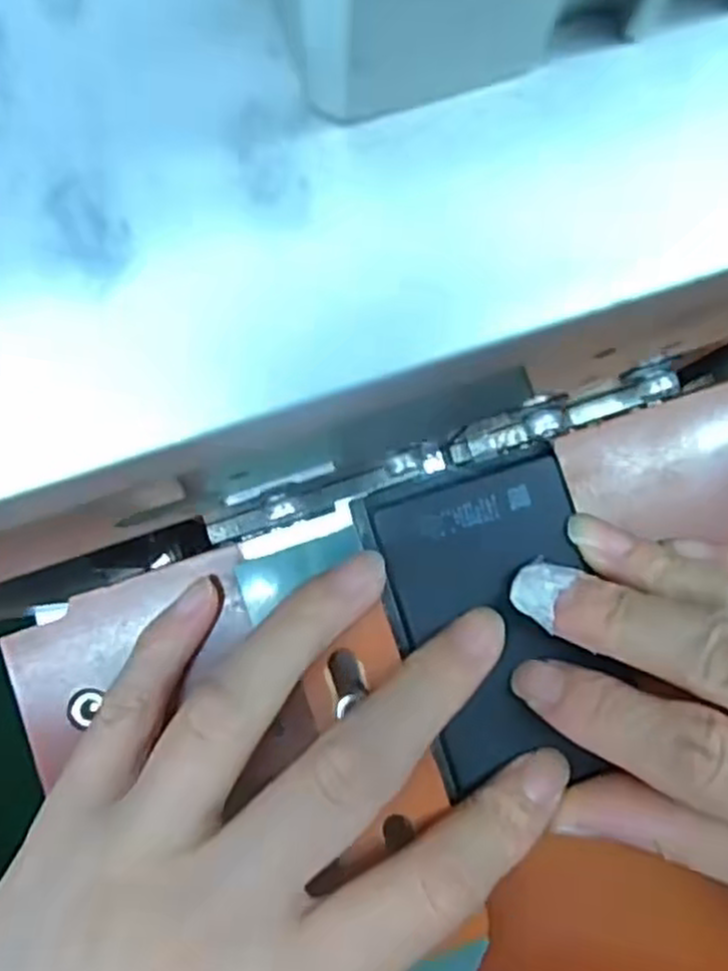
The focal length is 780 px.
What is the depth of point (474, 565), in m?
0.18
